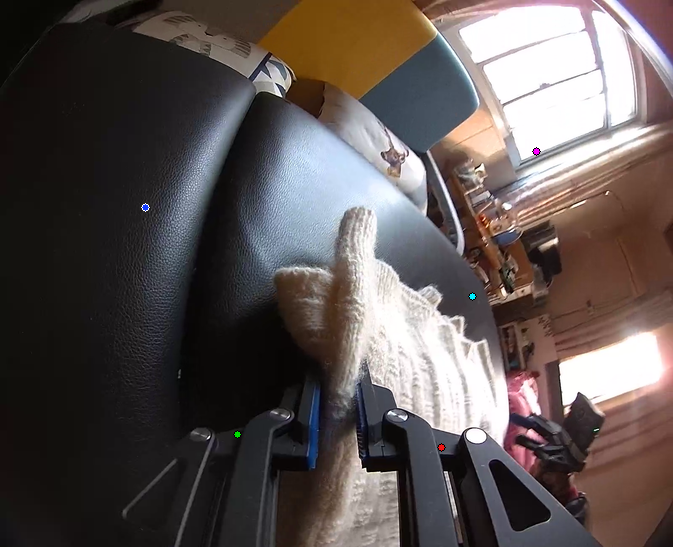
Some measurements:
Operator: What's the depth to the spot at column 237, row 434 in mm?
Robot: 71
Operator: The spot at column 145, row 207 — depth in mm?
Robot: 112
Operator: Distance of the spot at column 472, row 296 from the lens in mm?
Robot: 579
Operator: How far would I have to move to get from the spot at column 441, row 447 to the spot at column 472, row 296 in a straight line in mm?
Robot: 599
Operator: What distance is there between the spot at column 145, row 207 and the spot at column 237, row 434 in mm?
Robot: 129
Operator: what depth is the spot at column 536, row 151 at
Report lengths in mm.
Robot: 1144
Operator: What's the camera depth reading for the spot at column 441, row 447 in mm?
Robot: 66
